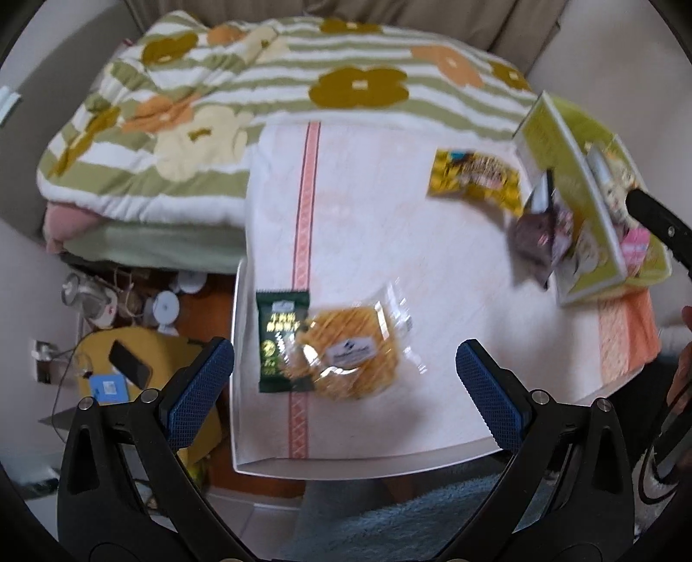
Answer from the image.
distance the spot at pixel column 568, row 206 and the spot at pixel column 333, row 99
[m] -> ~0.599 metres
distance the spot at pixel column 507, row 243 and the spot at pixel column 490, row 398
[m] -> ~0.295 metres
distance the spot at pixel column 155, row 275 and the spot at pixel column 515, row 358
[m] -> ~1.110 metres
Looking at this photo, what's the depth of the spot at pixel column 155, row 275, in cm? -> ~83.9 centimetres
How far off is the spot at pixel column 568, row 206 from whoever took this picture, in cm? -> ~25.9 centimetres
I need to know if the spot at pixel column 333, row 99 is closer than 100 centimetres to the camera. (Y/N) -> Y
